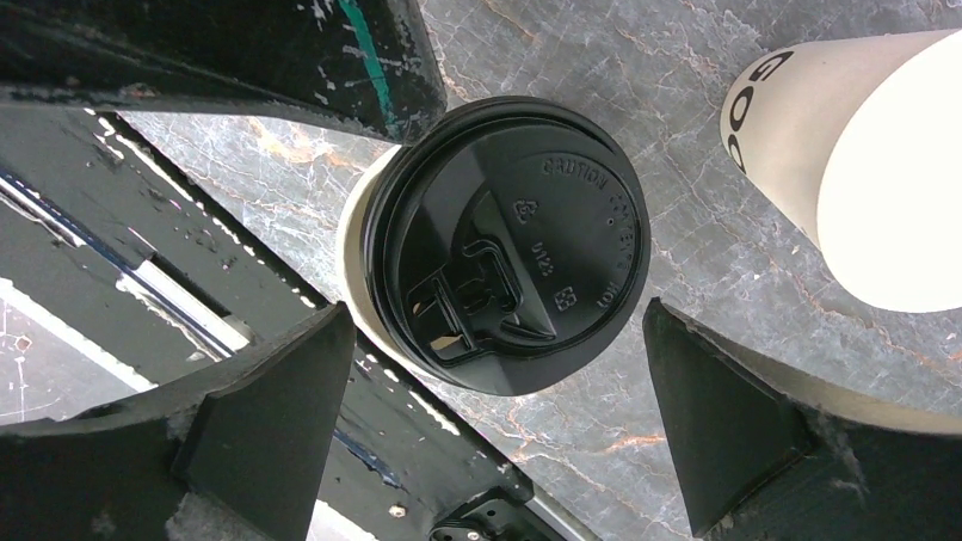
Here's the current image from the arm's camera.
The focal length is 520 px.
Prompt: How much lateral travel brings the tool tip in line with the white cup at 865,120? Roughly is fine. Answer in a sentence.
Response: The horizontal offset in the image from the tool tip to the white cup at 865,120 is 10 centimeters right.

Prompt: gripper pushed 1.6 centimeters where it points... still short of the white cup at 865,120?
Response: yes

